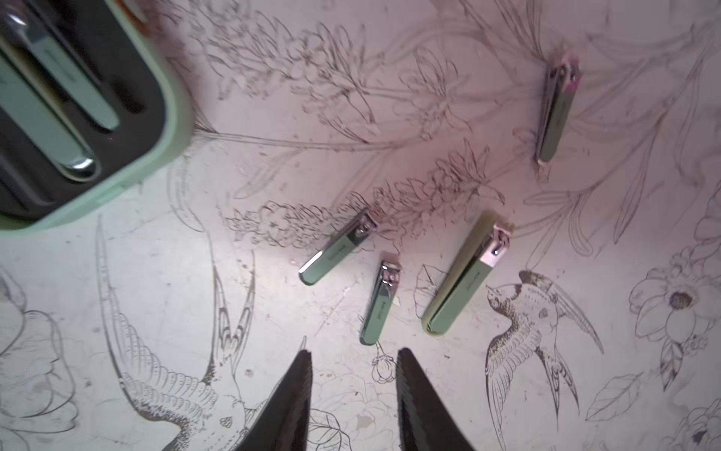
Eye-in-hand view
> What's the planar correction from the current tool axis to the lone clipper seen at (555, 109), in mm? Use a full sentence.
The gripper is lined up with the lone clipper seen at (555, 109) once it moves 118 millimeters to the right and 76 millimeters up.
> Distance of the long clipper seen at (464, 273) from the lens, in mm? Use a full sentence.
The estimated depth of the long clipper seen at (464, 273) from the camera is 161 millimeters.
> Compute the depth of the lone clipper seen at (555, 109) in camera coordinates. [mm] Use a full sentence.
The lone clipper seen at (555, 109) sits 149 millimeters from the camera.
